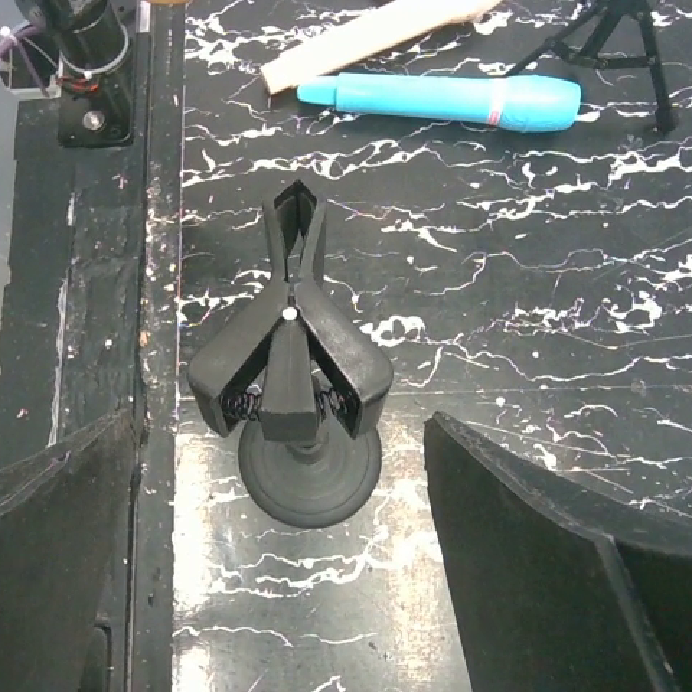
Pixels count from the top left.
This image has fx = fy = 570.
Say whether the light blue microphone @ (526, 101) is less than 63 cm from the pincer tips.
yep

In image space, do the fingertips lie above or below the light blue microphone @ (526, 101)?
below

